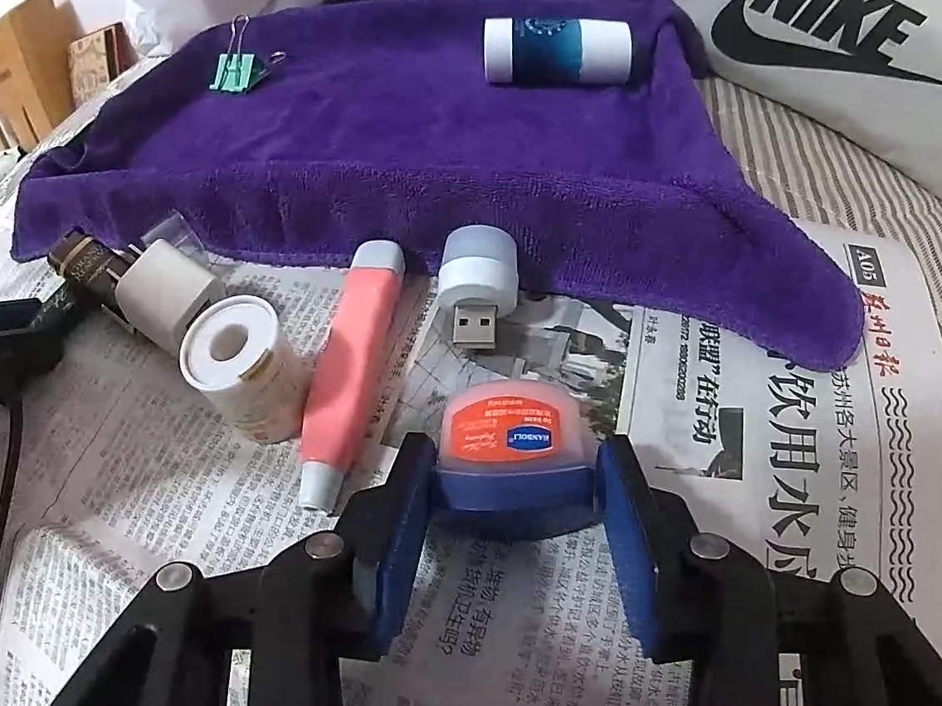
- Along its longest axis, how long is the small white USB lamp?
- Judging from the image, the small white USB lamp is about 3.6 centimetres long.
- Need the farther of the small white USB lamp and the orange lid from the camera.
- Comparing the orange lid and the small white USB lamp, the more distant object is the small white USB lamp.
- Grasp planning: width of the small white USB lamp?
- For the small white USB lamp, the width is 2.3 centimetres.
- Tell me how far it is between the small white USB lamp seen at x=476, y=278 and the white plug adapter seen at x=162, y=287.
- The distance from the small white USB lamp to the white plug adapter is 9.9 centimetres.
